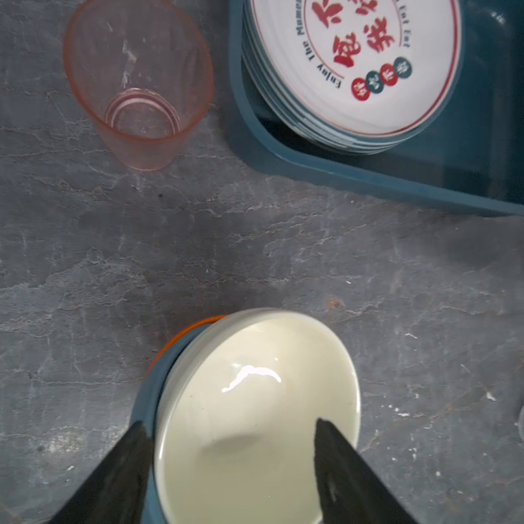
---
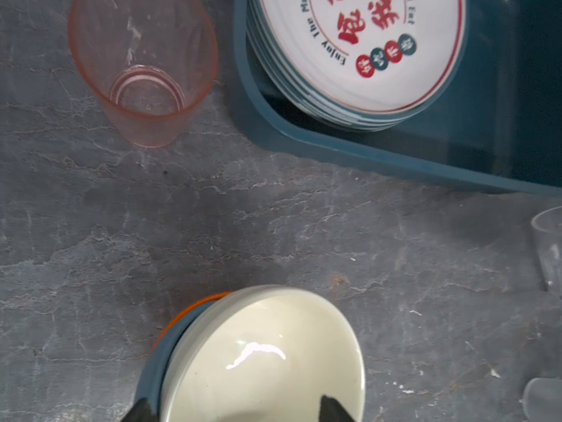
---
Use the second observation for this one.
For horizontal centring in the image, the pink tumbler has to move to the right.
